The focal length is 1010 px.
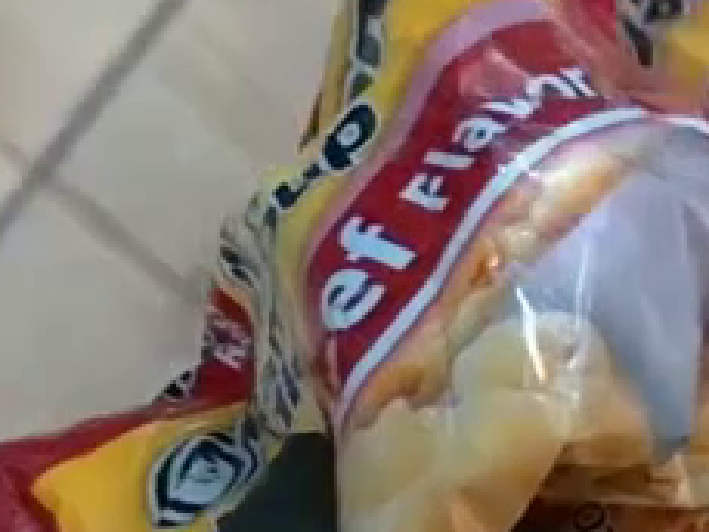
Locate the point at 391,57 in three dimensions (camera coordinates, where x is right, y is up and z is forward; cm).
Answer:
(0.4, 2.2, 11.0)

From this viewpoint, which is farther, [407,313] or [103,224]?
[103,224]

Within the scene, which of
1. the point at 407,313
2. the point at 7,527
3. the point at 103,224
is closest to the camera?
the point at 407,313

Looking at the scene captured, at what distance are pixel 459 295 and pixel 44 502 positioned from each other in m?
0.084

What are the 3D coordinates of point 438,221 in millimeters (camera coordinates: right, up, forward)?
(7, 4, 95)

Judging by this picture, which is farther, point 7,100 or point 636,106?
point 7,100

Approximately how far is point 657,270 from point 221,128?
6.89 inches

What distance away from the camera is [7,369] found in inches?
9.95

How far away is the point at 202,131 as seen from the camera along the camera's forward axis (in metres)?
0.253

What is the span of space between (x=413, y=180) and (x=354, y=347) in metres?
0.018

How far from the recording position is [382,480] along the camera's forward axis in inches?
3.22

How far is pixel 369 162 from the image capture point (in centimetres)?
10.4

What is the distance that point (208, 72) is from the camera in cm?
25.5

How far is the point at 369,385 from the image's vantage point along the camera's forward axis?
89 millimetres

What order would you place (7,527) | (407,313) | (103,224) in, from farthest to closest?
(103,224) → (7,527) → (407,313)

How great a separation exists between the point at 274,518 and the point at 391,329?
0.78 inches

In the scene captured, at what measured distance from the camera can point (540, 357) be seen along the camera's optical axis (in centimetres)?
8.2

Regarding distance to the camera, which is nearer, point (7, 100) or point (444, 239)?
point (444, 239)

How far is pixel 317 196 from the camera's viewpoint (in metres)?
0.108

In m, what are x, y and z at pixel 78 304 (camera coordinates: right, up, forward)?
(-0.070, -0.010, 0.252)

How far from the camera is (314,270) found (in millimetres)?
102

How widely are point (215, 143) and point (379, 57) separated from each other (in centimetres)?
14.5

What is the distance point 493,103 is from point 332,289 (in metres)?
0.024
